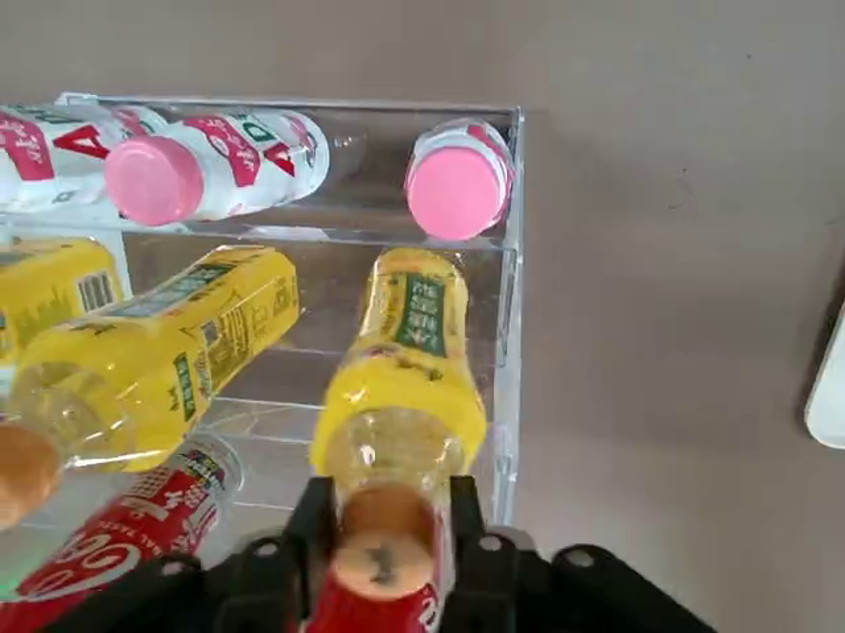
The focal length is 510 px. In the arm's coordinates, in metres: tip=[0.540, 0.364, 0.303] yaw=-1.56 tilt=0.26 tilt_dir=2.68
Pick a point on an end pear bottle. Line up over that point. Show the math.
End pear bottle: pixel (403, 383)
Where the gripper would land: (396, 497)
Gap right in the image ≈ -0.003 m
Gap up in the image ≈ 0.023 m
Image right, in the arm's axes = (cos(yaw), sin(yaw)) = (cos(-1.56), sin(-1.56)) = (0.011, -1.000)
Image up, in the arm's axes = (-sin(yaw), cos(yaw)) = (1.000, 0.011)
Move = gap right × image right + gap up × image up = -0.003 × (0.011, -1.000) + 0.023 × (1.000, 0.011) = (0.023, 0.003) m
Goal = tip + move = (0.540, 0.364) + (0.023, 0.003) = (0.563, 0.367) m
Distance to move = √(0.023² + 0.003²) = 0.023 m
Lined up to begin with (within 0.02 m)? 0.023 ≥ 0.02, so no
